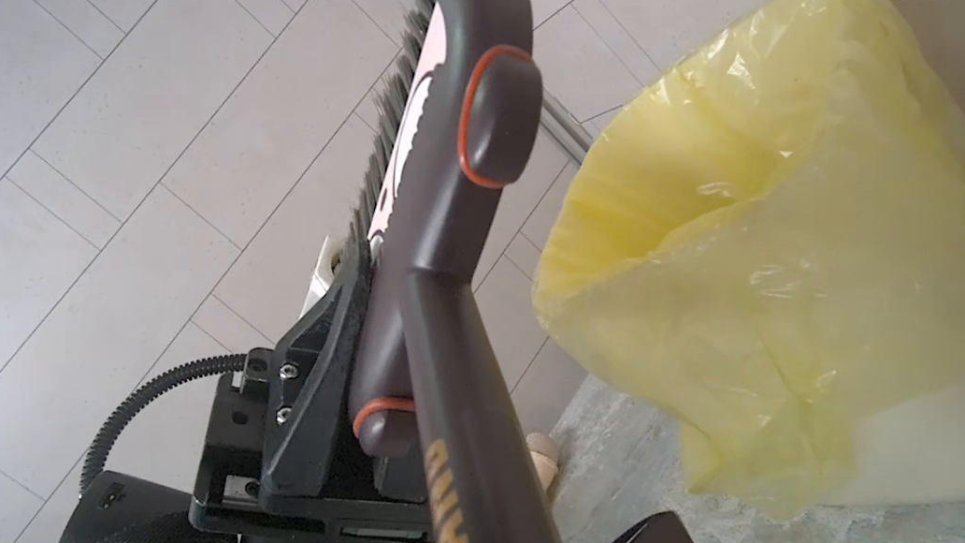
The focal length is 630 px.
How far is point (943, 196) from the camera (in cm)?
29.3
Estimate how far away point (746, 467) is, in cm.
41.3
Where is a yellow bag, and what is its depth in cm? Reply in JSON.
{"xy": [799, 254], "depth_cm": 29.4}
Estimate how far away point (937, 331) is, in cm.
30.6
